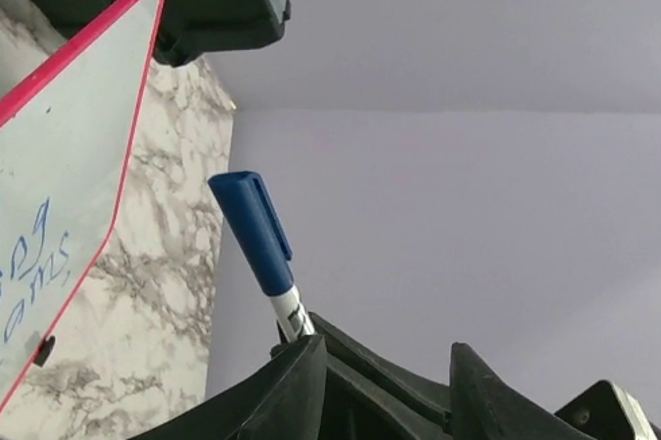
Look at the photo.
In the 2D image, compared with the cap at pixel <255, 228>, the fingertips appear lower.
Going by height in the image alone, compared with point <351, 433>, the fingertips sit higher.
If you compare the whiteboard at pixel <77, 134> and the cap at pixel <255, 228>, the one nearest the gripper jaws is the cap.
